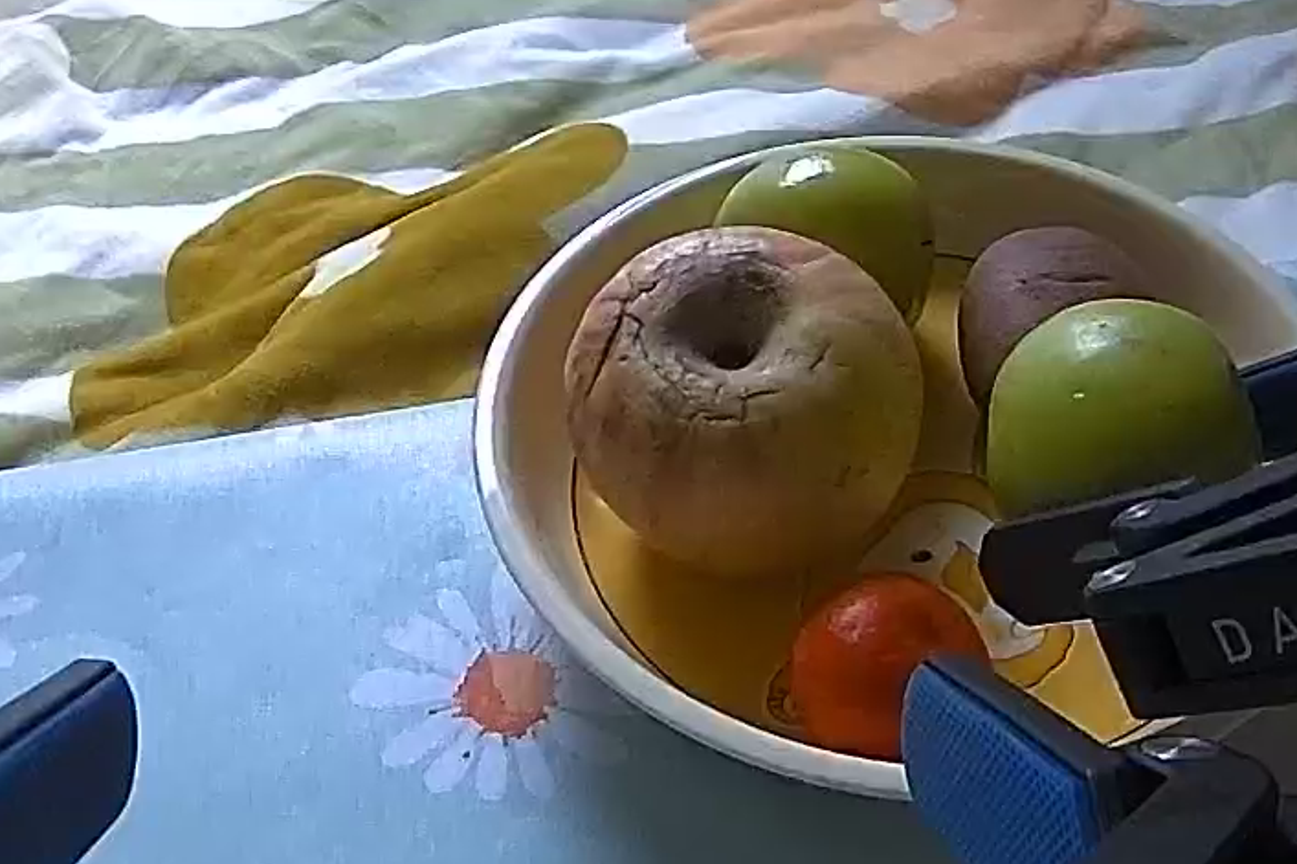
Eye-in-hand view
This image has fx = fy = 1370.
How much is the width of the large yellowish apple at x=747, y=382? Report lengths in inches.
2.8 inches
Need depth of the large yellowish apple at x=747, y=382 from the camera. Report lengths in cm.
25.9 centimetres
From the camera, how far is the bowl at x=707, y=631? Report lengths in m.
0.279 metres
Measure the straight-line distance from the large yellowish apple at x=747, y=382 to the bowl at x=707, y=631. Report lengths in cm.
5.6 centimetres
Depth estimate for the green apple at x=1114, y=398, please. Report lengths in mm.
211 millimetres
